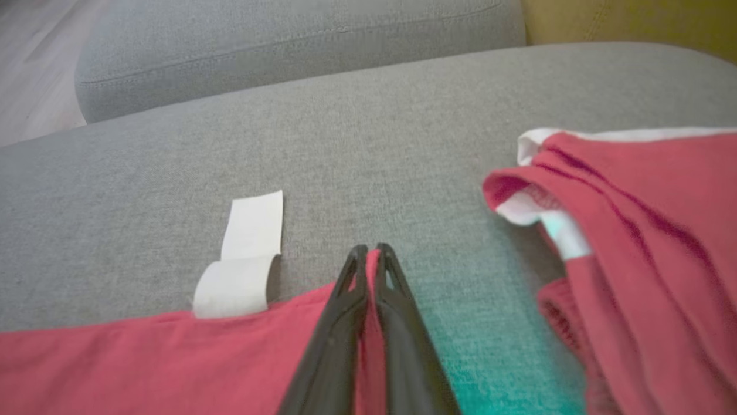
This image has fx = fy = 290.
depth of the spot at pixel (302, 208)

13.1 centimetres

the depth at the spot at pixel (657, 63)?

19.3 centimetres

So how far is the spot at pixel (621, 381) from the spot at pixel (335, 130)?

15.1 centimetres

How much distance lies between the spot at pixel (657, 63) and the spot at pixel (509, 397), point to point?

24.4 centimetres

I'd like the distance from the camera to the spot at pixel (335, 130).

16.3 centimetres

